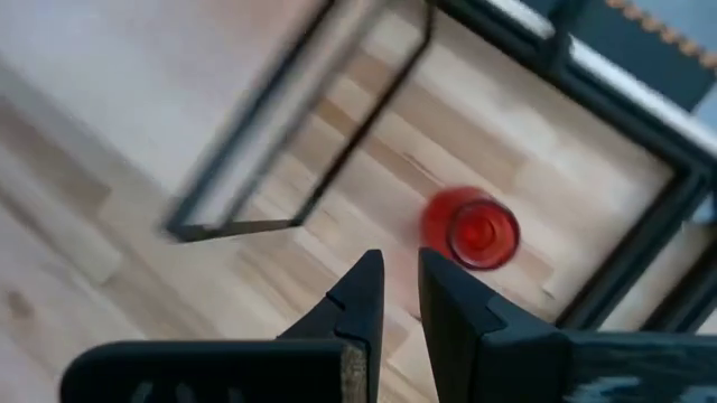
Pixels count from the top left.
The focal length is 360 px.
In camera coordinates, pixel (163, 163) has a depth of 19.2 centimetres.
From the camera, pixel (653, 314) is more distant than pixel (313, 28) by 14.4 centimetres.
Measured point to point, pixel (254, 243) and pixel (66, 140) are 22.3 centimetres apart.
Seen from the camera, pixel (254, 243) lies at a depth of 33.6 centimetres.
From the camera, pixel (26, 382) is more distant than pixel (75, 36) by 15.9 centimetres.
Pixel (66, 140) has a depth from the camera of 36.1 centimetres.
